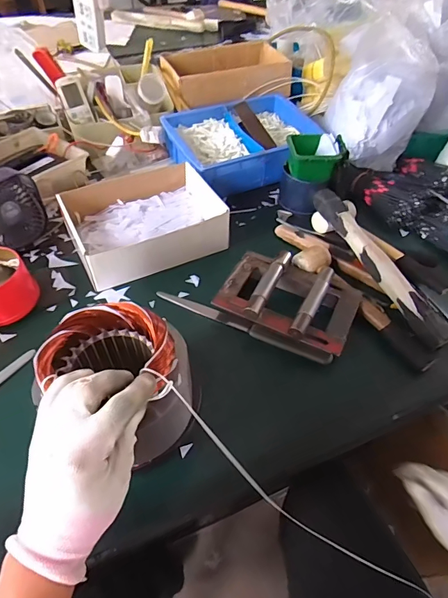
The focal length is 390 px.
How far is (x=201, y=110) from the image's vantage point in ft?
2.878

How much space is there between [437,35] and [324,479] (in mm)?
907

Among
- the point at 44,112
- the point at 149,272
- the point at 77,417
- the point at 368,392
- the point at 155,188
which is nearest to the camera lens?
the point at 77,417

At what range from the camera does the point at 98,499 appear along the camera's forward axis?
0.957 ft

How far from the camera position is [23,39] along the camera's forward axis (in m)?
1.003

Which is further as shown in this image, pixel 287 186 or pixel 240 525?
pixel 240 525

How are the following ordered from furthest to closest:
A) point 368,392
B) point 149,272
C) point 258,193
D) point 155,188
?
point 258,193, point 155,188, point 149,272, point 368,392

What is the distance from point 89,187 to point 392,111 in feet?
1.936

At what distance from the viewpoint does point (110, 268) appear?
1.983ft

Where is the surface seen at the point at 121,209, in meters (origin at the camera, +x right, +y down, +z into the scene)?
(-0.179, -0.154, 0.701)

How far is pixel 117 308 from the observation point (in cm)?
40.6

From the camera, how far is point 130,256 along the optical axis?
61.6cm

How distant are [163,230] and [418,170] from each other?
0.568 meters

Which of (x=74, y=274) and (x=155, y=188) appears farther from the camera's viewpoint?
(x=155, y=188)

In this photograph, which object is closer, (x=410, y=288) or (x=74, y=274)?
(x=410, y=288)

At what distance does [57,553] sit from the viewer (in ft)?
0.916

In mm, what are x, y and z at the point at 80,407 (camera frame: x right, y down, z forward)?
(-108, 83, 297)

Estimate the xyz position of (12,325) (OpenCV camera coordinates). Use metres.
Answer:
(-0.310, 0.041, 0.584)

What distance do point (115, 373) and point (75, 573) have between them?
0.493 ft

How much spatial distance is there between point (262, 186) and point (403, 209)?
0.283m

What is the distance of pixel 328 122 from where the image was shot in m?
0.878

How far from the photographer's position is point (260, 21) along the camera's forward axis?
1602 millimetres

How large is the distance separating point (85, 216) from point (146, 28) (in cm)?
113.3
